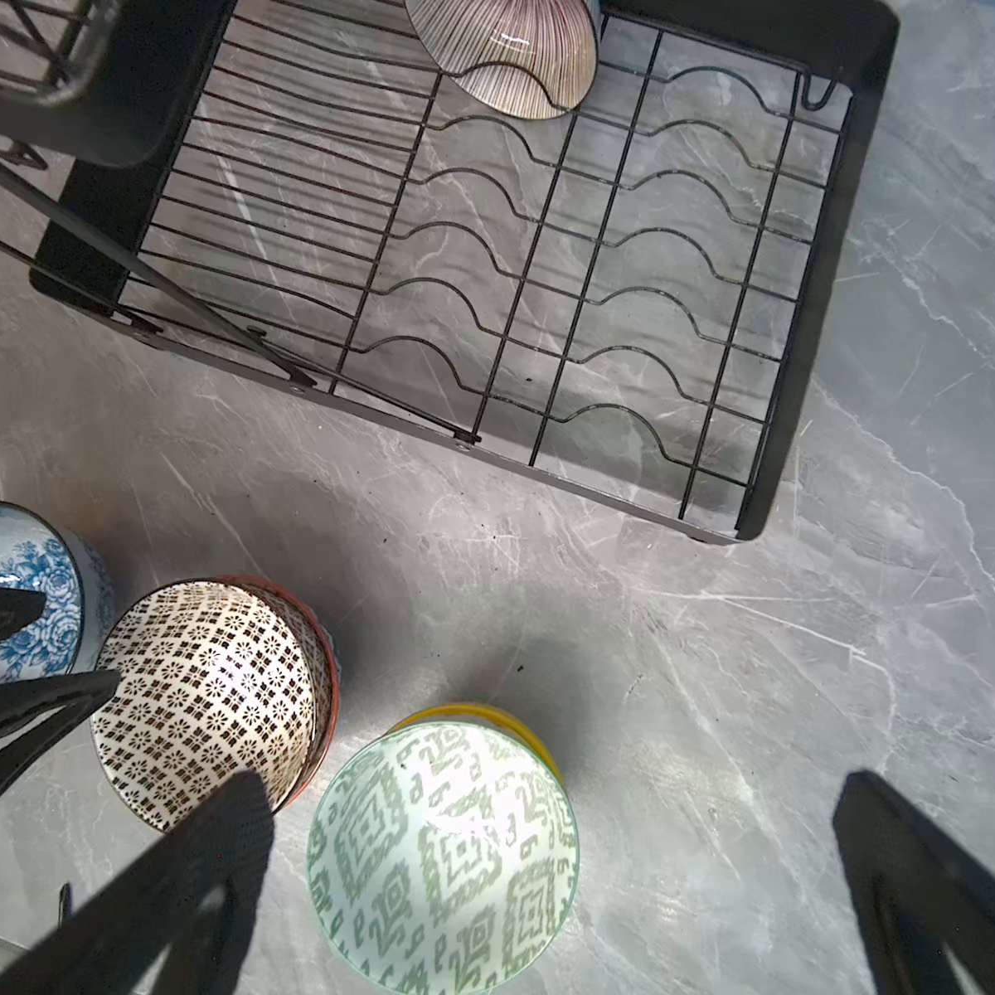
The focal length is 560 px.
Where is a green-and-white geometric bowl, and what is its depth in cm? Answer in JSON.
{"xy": [441, 852], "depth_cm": 28.3}
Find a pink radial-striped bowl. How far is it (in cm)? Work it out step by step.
Position in the image: (509, 60)
Edge pixels: (433, 60), (597, 60)
Apparent size = 597 − 433 = 164 px
Actual size ≈ 10.3 cm
Distance = focal length × actual size / apparent size = 560 × 10.3 / 164 = 35.2 cm
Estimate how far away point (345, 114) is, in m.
0.376
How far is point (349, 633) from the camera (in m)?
0.339
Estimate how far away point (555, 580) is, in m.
0.338
